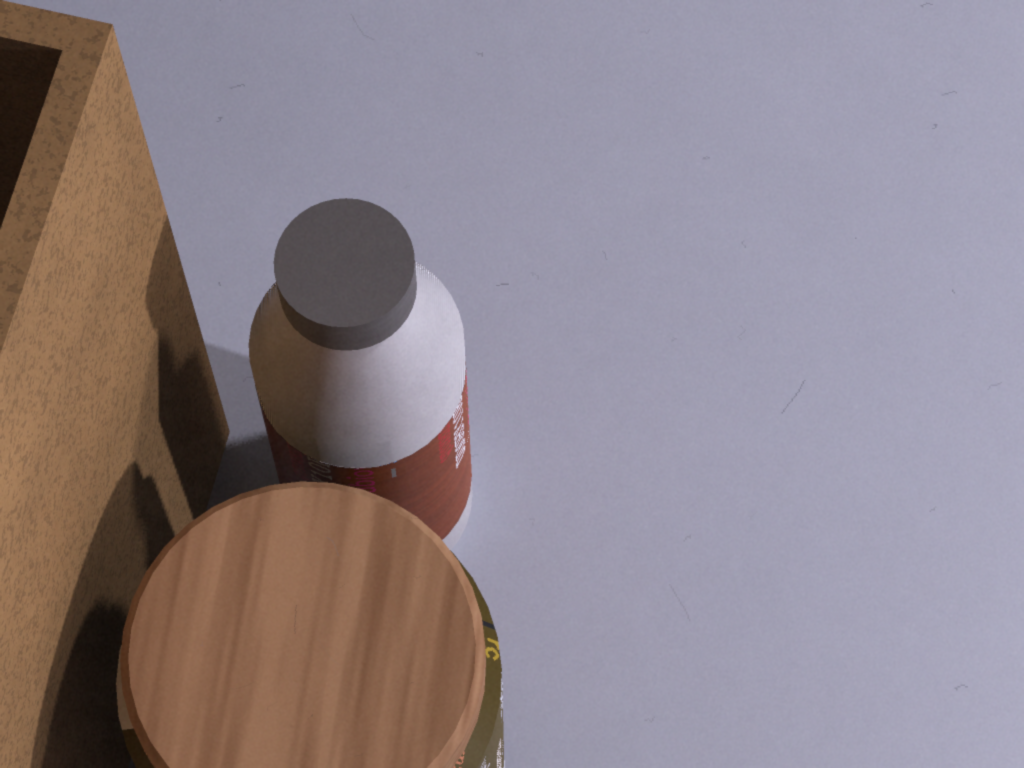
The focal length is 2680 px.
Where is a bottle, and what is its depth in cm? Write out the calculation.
Position in the image: (364, 365)
Endpoints: (254, 381), (465, 370)
Size in pixels = √((465 - 254)² + (381 - 370)²) = 211 px
Actual size ≈ 4.8 cm
Depth = focal length · actual size / size in pixels = 2680 · 4.8 / 211 = 61.0 cm
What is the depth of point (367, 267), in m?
0.568
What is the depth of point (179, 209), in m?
0.738
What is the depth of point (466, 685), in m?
0.564
